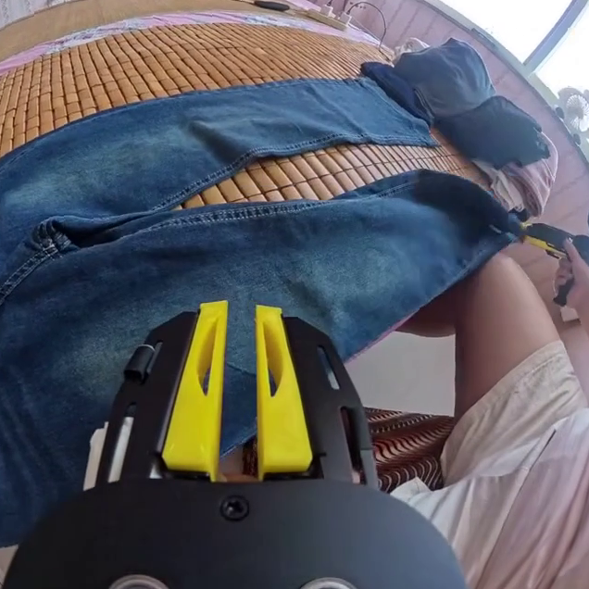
A string stretched from the spot at (57, 156) to the spot at (206, 235) would measure 25 cm.
The spot at (221, 79) lies at a distance from the spot at (331, 229) of about 41 cm.
The distance from the spot at (319, 432) to the spot at (276, 256) is 23 cm.
The image puts the spot at (331, 229) at a depth of 32 cm.
In camera coordinates, the spot at (276, 256) has a depth of 28 cm.
